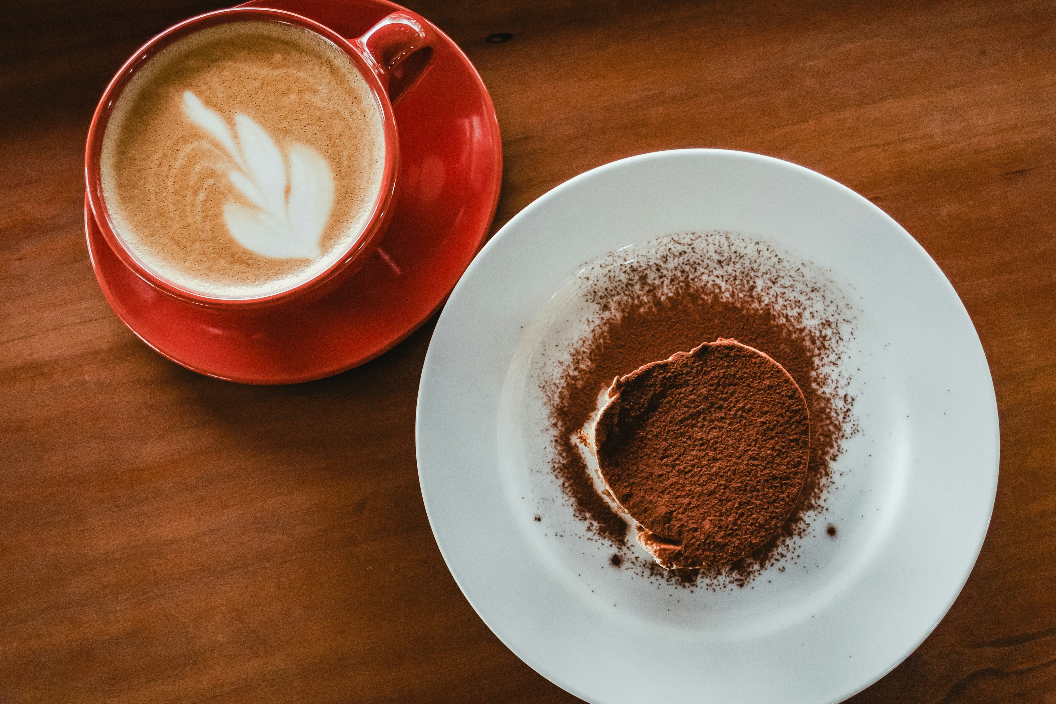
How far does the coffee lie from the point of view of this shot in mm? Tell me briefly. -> Measured from the camera, the coffee is 227 mm away.
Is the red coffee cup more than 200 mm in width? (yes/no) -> No
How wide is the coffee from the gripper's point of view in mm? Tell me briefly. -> The breadth of the coffee is about 92 mm.
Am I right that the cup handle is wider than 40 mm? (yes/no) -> No
